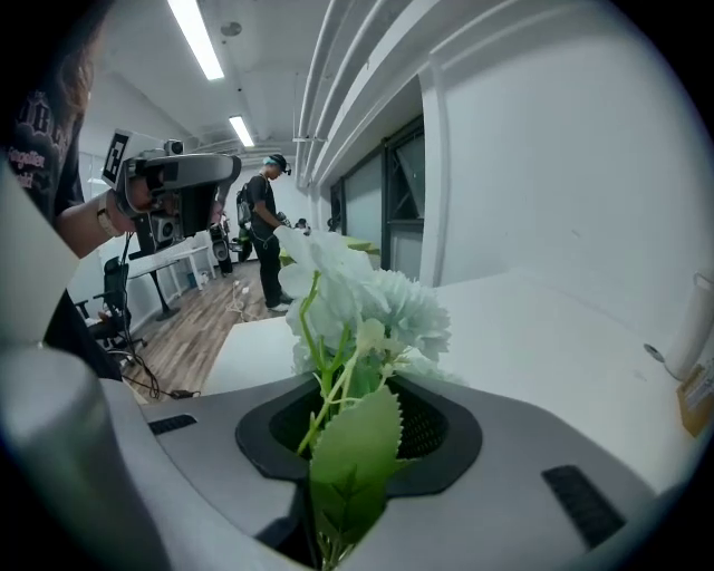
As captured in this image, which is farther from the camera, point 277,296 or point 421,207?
point 277,296

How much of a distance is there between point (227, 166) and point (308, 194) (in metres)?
4.624

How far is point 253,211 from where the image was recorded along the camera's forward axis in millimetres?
1347

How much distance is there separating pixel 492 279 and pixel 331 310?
540 millimetres

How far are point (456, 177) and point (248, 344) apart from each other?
0.903 meters

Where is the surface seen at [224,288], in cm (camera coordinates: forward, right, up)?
(252.3, -235.9, -4.3)

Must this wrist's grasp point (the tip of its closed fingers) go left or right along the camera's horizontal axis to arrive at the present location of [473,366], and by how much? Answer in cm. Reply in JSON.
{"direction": "right", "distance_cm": 15.0}

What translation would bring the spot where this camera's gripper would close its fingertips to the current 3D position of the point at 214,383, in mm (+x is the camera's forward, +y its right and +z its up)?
(43, -166, -64)

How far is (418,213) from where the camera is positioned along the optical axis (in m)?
1.431

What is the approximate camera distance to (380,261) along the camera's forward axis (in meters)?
1.927

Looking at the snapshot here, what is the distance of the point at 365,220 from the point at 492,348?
2.336 metres

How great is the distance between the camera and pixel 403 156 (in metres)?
1.348

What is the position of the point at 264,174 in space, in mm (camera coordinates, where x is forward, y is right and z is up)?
(1445, -979, 1166)

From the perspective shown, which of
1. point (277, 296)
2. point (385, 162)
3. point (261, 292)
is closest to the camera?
point (385, 162)

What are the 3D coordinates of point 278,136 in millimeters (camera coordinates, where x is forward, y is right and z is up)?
(2758, -1751, 3261)

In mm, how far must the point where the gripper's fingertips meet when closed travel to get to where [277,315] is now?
1865

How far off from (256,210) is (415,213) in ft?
4.783

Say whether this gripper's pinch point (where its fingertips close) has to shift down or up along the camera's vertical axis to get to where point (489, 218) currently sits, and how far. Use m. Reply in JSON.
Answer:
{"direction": "up", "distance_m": 0.309}

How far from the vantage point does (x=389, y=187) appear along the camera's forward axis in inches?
60.63

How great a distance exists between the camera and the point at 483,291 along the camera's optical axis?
1.185 feet

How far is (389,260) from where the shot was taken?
1883 millimetres

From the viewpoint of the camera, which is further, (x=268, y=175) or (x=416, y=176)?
(x=268, y=175)

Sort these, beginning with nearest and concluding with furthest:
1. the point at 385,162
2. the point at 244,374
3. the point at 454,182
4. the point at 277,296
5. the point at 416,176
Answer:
1. the point at 244,374
2. the point at 454,182
3. the point at 416,176
4. the point at 385,162
5. the point at 277,296

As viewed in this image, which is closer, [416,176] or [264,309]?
[416,176]

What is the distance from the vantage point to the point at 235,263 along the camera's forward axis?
3.820 m

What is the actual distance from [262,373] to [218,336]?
1768mm

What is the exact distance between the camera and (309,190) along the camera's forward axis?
3916mm
